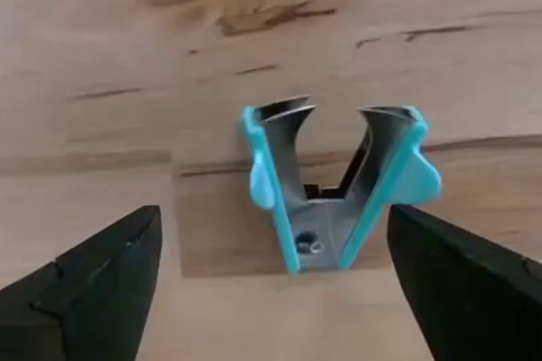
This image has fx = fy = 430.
Q1. Give the lateral move that would center the gripper on the teal staple remover @ (335, 185). Use inches. Format: JSON Count left as positive.
A1. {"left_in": -0.8}

